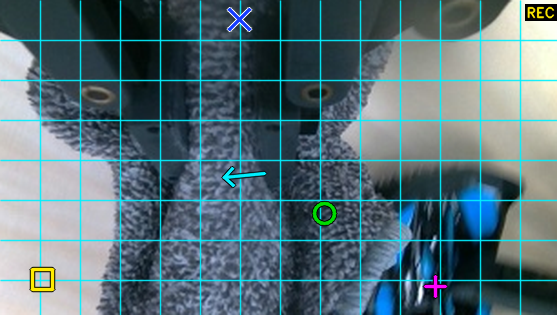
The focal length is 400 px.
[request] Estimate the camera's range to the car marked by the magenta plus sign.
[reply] ~18.0 cm
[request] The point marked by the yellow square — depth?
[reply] ~17.9 cm
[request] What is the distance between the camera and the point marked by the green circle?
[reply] ~9.1 cm
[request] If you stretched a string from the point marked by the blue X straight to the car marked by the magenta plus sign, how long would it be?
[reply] ~15.6 cm
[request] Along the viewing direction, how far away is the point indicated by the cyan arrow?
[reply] ~7.4 cm
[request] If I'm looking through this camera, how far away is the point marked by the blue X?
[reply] ~7.7 cm
